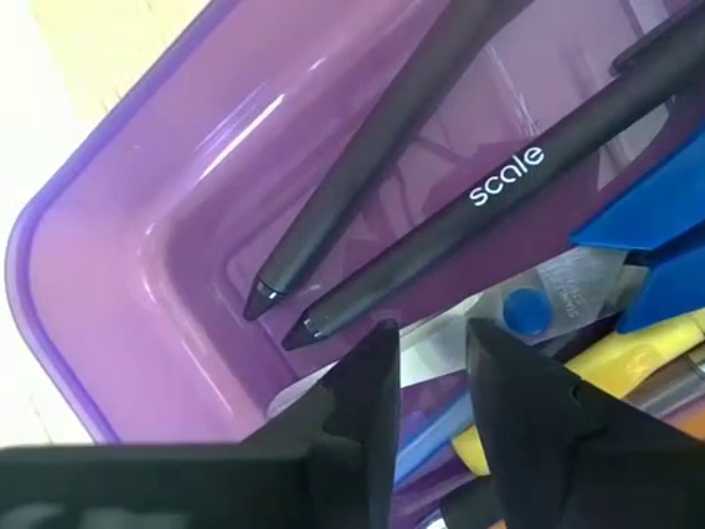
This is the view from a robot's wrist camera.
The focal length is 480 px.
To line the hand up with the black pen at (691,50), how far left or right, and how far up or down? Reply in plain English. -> Relative to where the gripper currently aims, the black pen at (691,50) lies 4.7 cm to the right and 6.2 cm up.
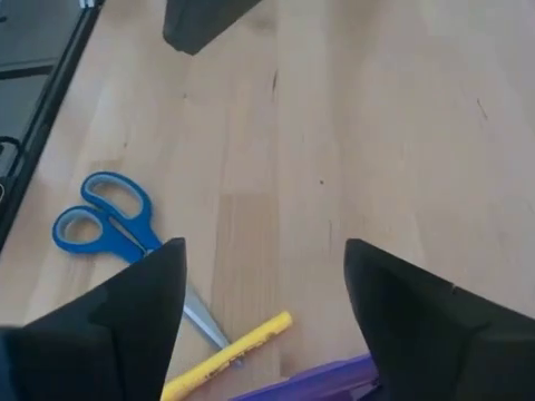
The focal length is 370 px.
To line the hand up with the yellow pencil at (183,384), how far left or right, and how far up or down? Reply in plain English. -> Relative to where the gripper currently aims, the yellow pencil at (183,384) lies 4.2 cm to the left and 11.5 cm down.
